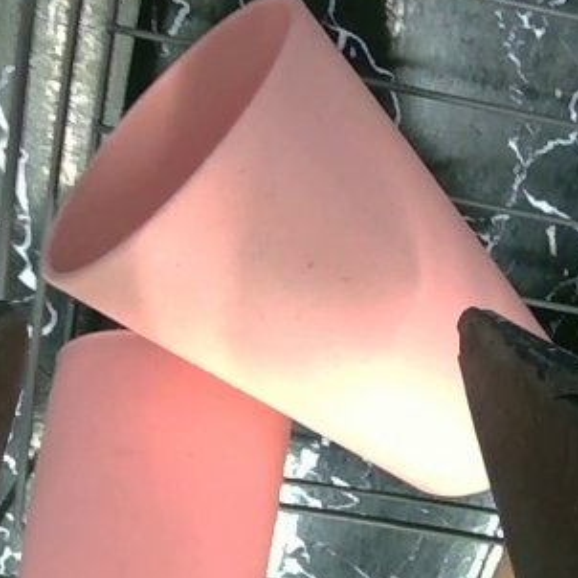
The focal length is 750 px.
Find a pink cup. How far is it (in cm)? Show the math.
Position in the image: (157, 485)
Edge pixels: (32, 497), (270, 538)
Size in pixels = √((270 − 32)² + (538 − 497)²) = 242 px
Actual size ≈ 6.7 cm
Depth = focal length × actual size / size in pixels = 750 × 6.7 / 242 = 20.8 cm
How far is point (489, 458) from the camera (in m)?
0.133
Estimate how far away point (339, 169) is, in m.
0.150
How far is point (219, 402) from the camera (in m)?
0.208
